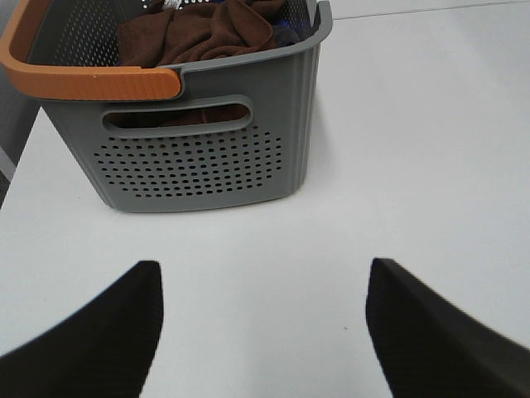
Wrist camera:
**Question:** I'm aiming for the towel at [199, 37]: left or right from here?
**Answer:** left

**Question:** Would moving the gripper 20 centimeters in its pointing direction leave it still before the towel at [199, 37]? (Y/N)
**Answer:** Y

